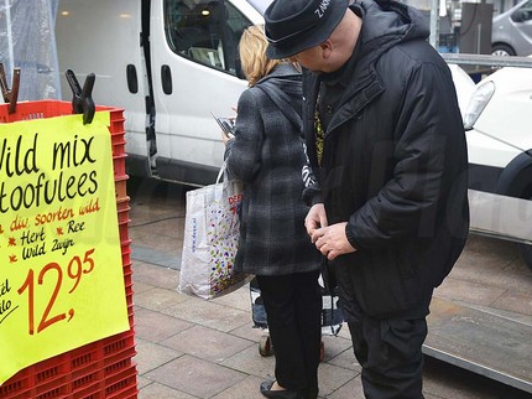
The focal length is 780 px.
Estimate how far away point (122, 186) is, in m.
2.762
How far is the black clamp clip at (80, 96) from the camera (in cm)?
256.1
